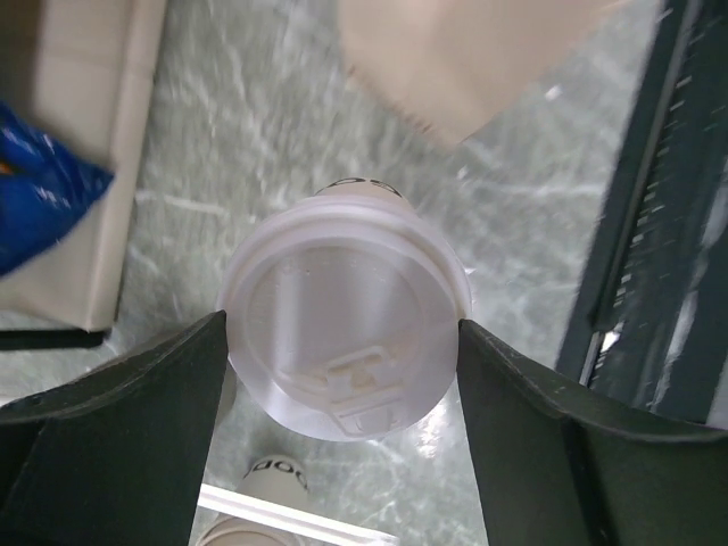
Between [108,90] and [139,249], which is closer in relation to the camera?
[108,90]

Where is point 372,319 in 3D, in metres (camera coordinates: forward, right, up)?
(0.145, 0.003, -0.014)

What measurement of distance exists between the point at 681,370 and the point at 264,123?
45.6 cm

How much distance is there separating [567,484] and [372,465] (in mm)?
398

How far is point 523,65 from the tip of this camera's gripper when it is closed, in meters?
0.150

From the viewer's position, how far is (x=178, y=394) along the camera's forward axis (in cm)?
10.4

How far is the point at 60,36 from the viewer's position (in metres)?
0.364

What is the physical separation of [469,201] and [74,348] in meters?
0.378

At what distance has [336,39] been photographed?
388 mm

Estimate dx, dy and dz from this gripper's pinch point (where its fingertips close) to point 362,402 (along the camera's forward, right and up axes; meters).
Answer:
(0.008, 0.006, -0.027)

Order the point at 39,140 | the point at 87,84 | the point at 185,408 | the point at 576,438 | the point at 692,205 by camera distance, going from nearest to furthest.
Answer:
the point at 576,438 → the point at 185,408 → the point at 39,140 → the point at 87,84 → the point at 692,205

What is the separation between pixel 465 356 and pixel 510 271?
0.300m

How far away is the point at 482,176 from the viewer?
40.3cm

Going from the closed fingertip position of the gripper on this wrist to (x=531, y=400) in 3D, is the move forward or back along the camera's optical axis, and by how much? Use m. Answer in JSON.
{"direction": "back", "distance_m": 0.065}

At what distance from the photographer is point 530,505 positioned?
8.4 cm

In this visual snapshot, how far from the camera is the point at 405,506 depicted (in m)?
0.442

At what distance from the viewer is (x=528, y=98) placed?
395mm

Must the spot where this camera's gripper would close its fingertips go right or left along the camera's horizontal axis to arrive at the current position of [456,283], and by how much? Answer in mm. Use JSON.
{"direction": "right", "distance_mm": 36}

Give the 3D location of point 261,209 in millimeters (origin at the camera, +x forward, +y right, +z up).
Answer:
(406, -93, 60)

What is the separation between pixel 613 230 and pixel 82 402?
0.441m

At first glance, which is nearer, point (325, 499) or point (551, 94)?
point (551, 94)

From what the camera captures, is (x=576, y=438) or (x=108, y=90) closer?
(x=576, y=438)

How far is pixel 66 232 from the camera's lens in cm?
36.3

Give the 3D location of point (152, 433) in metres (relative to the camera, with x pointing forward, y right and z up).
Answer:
(0.092, -0.044, -0.033)

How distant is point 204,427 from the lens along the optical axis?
0.401 feet

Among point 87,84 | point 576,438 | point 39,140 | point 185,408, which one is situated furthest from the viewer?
point 87,84

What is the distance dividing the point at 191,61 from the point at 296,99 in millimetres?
98
